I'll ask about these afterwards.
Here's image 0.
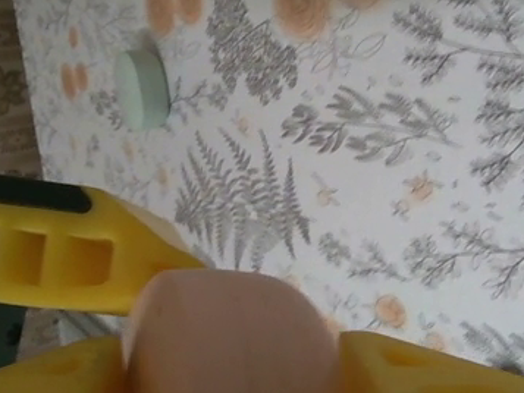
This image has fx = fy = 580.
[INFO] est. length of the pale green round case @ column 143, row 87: 6 cm
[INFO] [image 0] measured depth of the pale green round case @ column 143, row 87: 41 cm
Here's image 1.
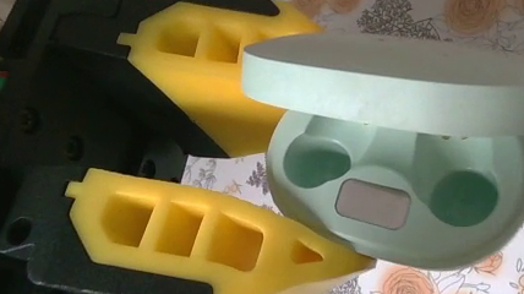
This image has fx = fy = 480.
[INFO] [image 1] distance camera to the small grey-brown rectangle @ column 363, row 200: 10 cm
